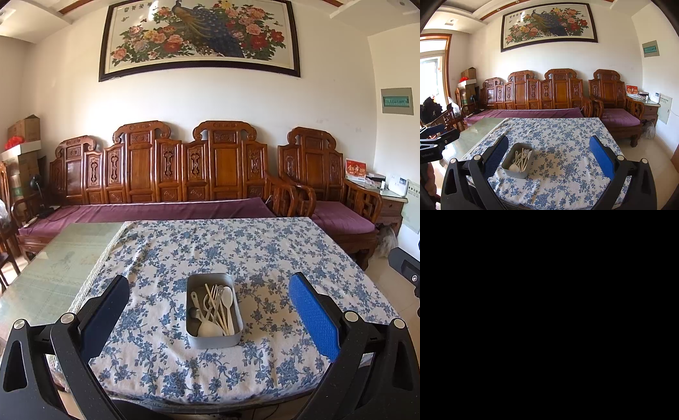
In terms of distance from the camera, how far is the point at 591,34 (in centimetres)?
125.3

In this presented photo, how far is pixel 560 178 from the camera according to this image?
0.36m

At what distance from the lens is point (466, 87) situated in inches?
60.15

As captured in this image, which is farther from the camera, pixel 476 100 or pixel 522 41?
pixel 476 100

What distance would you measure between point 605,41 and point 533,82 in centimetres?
152.5

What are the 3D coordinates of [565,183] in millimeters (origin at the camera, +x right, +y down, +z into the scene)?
(69, 314, 330)

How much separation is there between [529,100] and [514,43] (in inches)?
45.49

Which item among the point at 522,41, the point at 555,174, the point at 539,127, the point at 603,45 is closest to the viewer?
the point at 555,174

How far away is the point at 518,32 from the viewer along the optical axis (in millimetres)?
1415

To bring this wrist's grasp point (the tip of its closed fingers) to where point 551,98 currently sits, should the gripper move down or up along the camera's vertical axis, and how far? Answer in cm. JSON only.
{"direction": "up", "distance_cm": 21.1}

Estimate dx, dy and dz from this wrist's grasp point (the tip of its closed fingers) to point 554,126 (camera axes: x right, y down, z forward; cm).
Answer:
(4.4, 11.5, 69.7)

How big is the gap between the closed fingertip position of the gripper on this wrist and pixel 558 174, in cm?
36.6

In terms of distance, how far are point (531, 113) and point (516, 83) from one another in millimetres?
661

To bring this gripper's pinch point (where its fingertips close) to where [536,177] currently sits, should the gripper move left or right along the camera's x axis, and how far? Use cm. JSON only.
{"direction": "left", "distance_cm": 5.8}

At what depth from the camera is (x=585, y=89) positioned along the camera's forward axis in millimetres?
1584

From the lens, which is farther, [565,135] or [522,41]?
[522,41]

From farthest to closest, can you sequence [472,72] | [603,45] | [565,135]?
1. [472,72]
2. [603,45]
3. [565,135]

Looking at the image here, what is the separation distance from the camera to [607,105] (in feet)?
4.77

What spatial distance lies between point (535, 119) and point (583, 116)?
625mm

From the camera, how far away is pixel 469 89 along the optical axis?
1.63 metres

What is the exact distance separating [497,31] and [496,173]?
2413mm

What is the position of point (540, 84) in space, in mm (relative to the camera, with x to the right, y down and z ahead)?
(-148, -401, 1630)

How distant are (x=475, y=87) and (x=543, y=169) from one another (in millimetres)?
2377

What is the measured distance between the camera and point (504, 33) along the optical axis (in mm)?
1443

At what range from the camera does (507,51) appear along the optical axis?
5.199ft

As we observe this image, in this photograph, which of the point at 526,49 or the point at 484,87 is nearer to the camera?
the point at 526,49

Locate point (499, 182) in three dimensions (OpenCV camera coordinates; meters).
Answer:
(-0.225, 0.335, 0.319)
